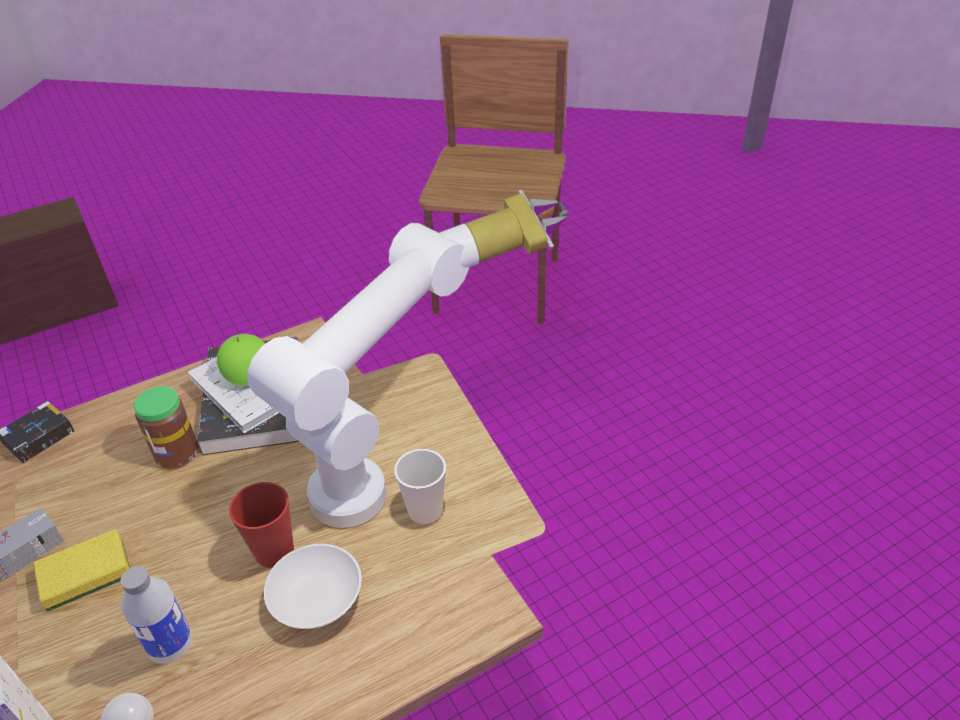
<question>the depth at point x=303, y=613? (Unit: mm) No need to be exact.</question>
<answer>1075 millimeters</answer>
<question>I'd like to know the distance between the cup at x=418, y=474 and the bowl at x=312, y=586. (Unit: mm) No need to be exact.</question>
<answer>210 millimeters</answer>
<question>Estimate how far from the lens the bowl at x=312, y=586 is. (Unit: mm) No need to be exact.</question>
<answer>1105 millimeters</answer>
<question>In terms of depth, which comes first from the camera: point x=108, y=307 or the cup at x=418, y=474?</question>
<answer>The cup at x=418, y=474</answer>
